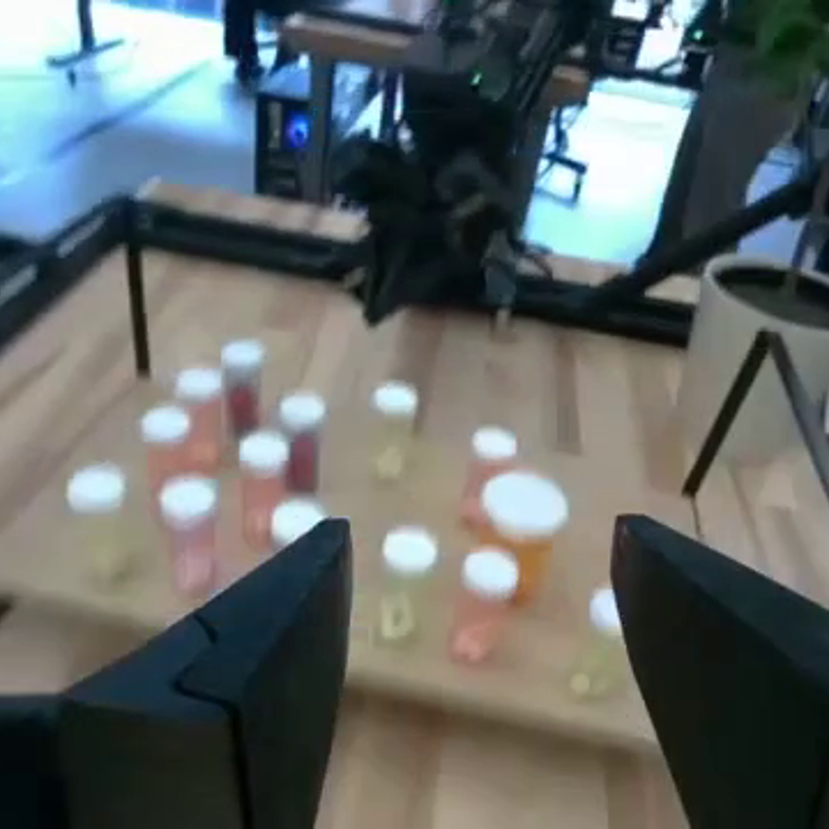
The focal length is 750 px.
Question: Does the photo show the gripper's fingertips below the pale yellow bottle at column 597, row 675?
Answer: No.

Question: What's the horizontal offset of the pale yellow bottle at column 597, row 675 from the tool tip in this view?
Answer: Maybe 84 millimetres to the right.

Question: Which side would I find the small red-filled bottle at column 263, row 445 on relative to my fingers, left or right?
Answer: Left.

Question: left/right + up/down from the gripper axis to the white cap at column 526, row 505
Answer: The alignment correction needed for the white cap at column 526, row 505 in the tool frame is 47 millimetres to the right and 115 millimetres down.

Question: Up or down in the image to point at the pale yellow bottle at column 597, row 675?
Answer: Go down.

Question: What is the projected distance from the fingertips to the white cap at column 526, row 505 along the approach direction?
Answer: 247 millimetres or so.

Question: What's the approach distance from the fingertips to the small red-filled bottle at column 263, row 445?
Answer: Around 272 millimetres forward.

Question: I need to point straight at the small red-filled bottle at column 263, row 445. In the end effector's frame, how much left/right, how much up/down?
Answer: The gripper should go 90 millimetres to the left and 92 millimetres down.

